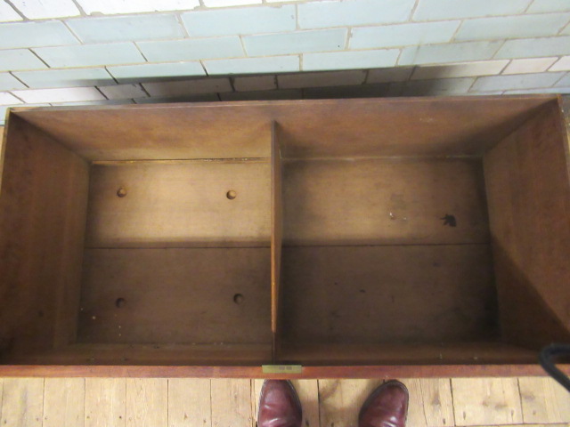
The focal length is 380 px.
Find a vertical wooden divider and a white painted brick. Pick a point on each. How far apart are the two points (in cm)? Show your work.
Vertical wooden divider: pixel (274, 236), depth ≈ 79.0 cm
White painted brick: pixel (126, 28), depth ≈ 74.1 cm
Offset across the image ≈ 49.7 cm
Depth offset = 79.0 - 74.1 = 4.9 cm
Distance = √(offset across the image² + depth offset²) = √(49.7² + 4.9²) = 49.9 cm
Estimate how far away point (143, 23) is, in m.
0.730
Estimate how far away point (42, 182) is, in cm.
85.4
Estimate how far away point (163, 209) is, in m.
0.975
